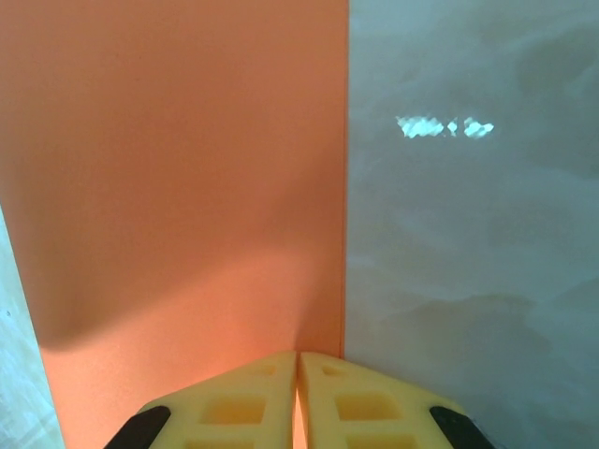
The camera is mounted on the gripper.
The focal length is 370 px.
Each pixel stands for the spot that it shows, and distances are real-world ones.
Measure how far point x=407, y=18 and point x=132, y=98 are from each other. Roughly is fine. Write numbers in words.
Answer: seven centimetres
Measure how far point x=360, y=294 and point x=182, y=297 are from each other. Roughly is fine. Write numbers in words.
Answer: six centimetres
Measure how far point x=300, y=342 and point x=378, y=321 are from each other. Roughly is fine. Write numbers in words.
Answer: two centimetres
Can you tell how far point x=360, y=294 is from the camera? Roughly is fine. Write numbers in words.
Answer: eight centimetres
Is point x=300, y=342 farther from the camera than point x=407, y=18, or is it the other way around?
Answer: point x=300, y=342
